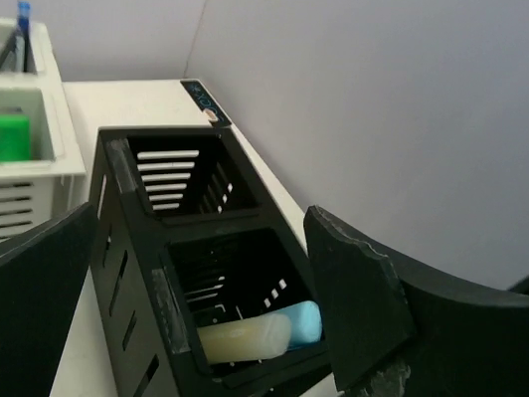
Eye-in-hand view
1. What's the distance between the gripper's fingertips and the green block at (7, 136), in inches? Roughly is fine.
7 in.
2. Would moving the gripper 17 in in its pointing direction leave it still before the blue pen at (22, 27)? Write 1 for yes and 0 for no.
0
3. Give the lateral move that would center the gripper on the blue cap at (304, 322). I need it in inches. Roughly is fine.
Right 2 in.
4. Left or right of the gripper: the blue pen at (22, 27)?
Left.
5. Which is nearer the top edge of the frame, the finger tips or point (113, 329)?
The finger tips.
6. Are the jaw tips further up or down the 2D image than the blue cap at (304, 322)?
Up.
